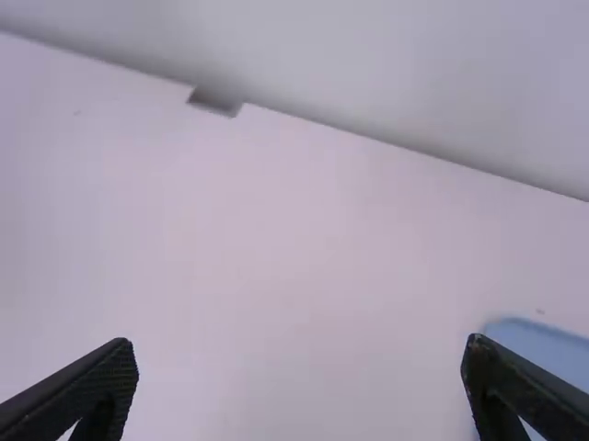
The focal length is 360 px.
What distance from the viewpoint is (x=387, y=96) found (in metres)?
0.417

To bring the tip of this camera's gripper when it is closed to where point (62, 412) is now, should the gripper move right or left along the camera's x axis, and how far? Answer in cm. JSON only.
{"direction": "left", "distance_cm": 4.4}

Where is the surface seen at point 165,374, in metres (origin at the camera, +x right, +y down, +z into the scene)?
(-0.111, 0.128, 0.305)

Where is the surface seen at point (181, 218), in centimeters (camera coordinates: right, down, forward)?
(-11.8, -0.7, 37.5)

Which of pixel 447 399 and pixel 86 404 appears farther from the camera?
pixel 447 399

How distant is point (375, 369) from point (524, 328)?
0.158 metres

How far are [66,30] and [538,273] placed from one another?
2.134 feet

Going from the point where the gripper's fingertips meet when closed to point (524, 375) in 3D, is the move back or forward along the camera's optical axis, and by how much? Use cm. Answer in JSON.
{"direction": "back", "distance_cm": 2.5}

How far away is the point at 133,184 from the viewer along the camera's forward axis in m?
0.388

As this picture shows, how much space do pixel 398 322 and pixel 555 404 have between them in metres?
0.298

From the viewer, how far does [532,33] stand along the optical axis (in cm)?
31.7

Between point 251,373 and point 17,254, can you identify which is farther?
point 17,254

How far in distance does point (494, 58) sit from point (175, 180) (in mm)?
346

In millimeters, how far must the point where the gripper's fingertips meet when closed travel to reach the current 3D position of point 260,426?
241

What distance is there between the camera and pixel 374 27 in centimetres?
35.3

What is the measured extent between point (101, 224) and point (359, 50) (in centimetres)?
32.1

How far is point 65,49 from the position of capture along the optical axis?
0.500 metres

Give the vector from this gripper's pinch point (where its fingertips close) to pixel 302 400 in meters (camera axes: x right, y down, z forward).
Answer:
(0.005, 0.115, 0.212)

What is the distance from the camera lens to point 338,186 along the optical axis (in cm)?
41.5

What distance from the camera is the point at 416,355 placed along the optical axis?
0.334 metres

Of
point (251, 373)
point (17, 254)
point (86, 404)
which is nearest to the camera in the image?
point (86, 404)

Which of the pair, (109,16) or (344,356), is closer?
(344,356)

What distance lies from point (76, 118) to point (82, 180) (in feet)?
0.299

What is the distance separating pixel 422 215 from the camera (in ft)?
1.339

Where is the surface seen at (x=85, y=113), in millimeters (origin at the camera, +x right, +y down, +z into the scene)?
(-251, -133, 426)

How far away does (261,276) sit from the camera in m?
0.355

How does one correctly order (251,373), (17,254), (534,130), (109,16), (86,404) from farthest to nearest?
1. (109,16)
2. (534,130)
3. (17,254)
4. (251,373)
5. (86,404)
